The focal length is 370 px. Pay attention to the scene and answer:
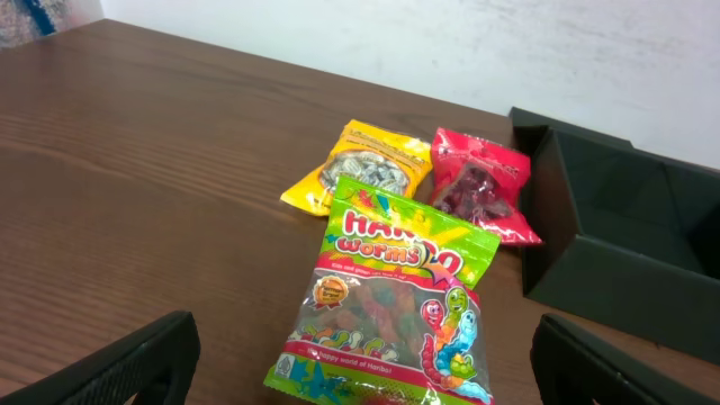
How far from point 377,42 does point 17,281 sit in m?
0.535

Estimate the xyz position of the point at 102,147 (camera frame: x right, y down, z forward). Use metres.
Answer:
(-0.259, -0.055, 0.361)

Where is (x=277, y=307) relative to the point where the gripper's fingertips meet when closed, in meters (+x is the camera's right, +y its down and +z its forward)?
(-0.061, 0.041, 0.168)

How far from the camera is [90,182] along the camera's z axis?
0.322m

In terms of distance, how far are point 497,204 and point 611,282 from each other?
4.29 inches

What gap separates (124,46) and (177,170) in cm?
33.0

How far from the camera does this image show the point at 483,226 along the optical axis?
316mm

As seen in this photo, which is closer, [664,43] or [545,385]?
[545,385]

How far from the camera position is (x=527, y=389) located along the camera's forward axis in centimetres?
24.9

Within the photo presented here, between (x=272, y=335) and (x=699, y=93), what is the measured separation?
0.708 m

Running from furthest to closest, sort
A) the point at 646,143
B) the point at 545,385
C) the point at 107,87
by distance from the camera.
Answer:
the point at 646,143
the point at 107,87
the point at 545,385

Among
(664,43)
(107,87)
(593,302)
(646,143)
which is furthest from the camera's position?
(646,143)

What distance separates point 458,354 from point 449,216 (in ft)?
0.357

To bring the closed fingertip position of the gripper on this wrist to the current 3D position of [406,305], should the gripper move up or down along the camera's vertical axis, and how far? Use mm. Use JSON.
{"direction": "down", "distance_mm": 39}

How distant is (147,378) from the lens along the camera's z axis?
0.246 feet

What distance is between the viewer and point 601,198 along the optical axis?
399 mm

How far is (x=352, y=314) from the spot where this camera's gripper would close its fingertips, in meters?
0.159

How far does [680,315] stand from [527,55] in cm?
43.6

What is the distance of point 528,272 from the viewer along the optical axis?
32.3 cm

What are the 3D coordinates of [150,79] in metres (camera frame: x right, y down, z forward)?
(-0.282, -0.165, 0.481)

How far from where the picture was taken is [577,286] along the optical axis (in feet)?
0.926

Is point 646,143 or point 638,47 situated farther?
point 646,143

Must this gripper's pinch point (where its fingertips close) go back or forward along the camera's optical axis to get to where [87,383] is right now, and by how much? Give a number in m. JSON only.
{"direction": "back", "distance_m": 0.036}

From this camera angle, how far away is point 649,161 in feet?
1.205

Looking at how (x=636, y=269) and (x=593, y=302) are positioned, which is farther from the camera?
(x=593, y=302)

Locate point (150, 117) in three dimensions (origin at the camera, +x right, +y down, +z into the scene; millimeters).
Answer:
(-244, -98, 416)

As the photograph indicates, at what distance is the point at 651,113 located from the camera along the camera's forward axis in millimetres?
584
